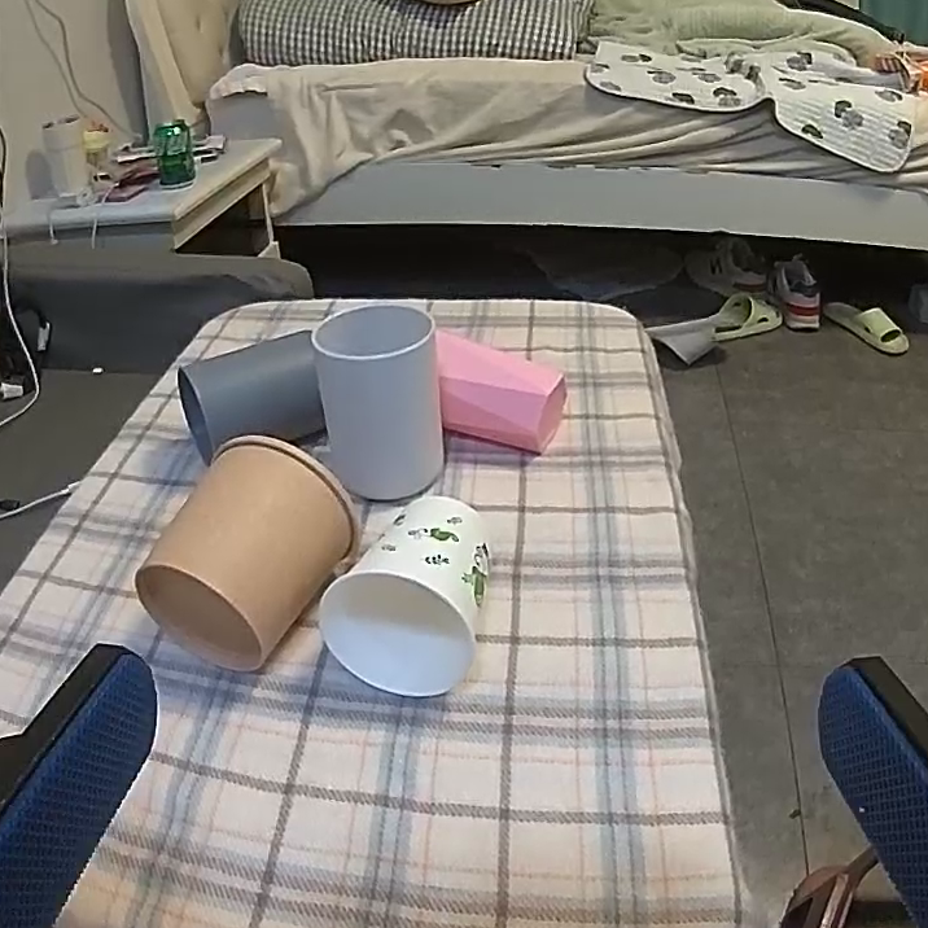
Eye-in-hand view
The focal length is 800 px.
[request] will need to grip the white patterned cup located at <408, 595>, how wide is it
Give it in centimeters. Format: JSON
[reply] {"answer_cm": 6}
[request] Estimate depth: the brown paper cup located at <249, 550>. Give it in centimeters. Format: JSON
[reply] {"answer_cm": 35}
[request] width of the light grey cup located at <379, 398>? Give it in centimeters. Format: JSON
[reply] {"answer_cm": 7}
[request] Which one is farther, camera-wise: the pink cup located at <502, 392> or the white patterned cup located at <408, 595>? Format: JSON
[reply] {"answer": "pink cup"}
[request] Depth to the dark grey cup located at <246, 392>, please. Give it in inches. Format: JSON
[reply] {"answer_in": 19}
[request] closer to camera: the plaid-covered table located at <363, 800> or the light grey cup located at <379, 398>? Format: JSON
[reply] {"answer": "plaid-covered table"}
